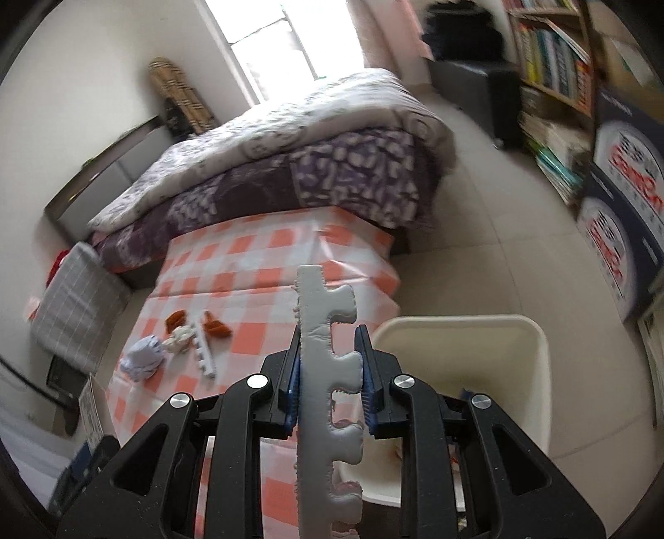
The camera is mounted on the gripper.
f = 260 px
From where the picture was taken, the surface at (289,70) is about 1.98 m away.
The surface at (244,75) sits 1.99 m from the camera.
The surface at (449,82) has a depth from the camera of 1.22 m.
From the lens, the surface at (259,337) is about 0.38 m away.
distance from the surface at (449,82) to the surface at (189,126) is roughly 2.36 m
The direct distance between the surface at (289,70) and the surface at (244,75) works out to 0.49 m.
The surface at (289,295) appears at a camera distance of 0.41 m.
